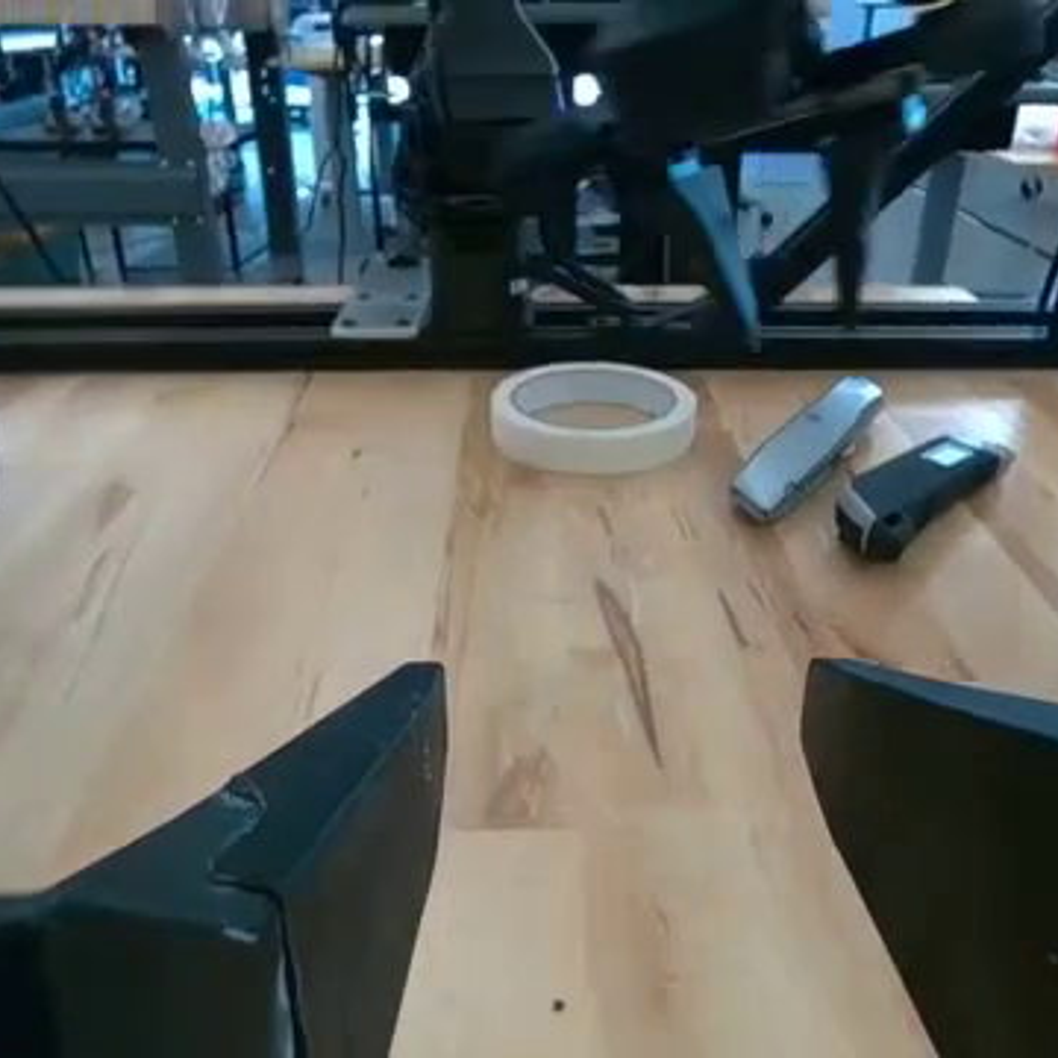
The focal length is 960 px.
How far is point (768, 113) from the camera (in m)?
0.289
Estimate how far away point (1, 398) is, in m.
0.511
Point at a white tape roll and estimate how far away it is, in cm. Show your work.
Location: (565, 451)
Edge pixels: (492, 418), (695, 418)
Size in the image = 695 - 492 = 203 px
Real size ≈ 9.4 cm
Distance from the camera = focal length · real size / size in the image = 960 · 9.4 / 203 = 44.5 cm
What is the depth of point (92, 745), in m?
0.276
